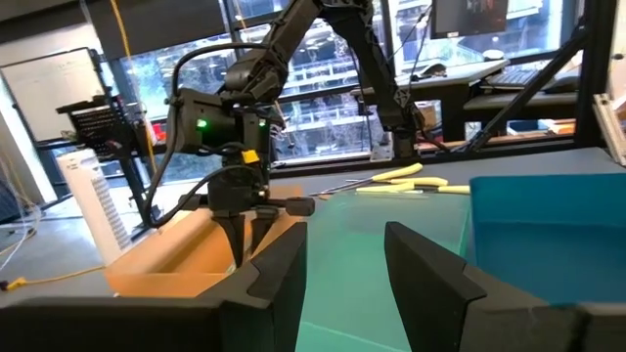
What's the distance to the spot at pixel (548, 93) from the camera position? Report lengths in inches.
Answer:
35.5 inches or so.
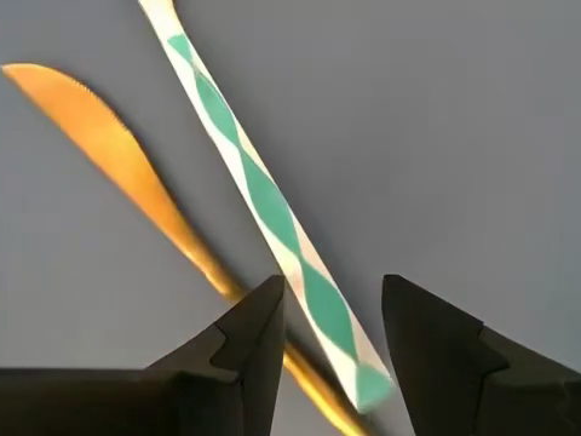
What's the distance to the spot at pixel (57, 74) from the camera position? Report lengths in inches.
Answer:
4.7 inches or so.
